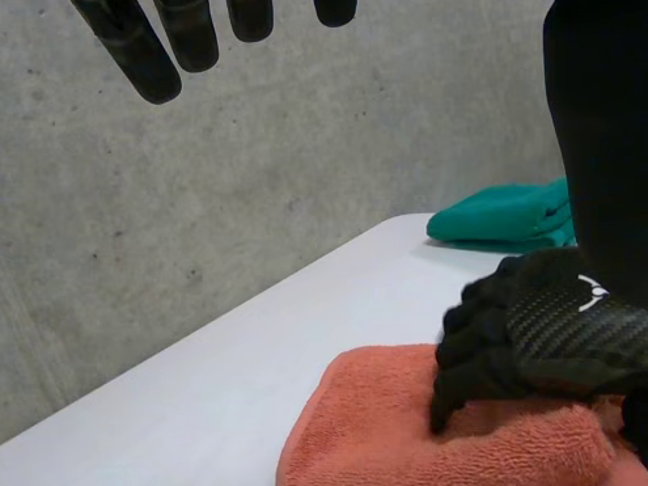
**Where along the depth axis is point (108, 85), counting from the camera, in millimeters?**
664

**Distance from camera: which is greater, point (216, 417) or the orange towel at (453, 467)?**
point (216, 417)

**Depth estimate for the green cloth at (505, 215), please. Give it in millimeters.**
645

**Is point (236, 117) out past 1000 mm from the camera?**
no

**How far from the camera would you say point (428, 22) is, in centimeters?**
110.0

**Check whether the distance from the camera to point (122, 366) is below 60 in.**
yes

